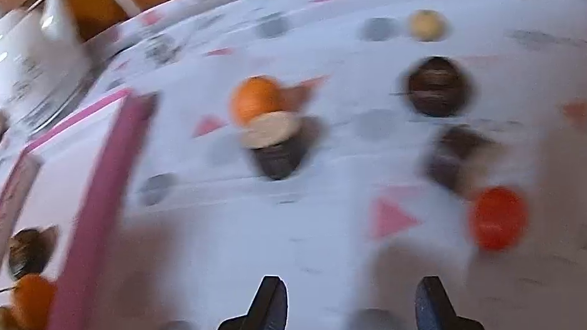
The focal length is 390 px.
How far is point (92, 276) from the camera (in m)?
0.211
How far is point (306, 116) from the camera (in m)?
0.263
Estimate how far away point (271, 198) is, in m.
0.223
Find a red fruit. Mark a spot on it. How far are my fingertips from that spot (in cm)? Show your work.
Where the fingertips would meet: at (353, 288), depth: about 12.9 cm
Red fruit: at (498, 219), depth: about 15.9 cm
Ahead = object depth - fingertip depth = 15.9 - 12.9 = 3.0 cm
Right of the fingertips: about 6.4 cm
Down from the fingertips: about -2.0 cm
Distance = sqrt(ahead^2 + right^2 + down^2) = sqrt(3.0^2 + 6.4^2 + (-2.0)^2) = 7.3 cm
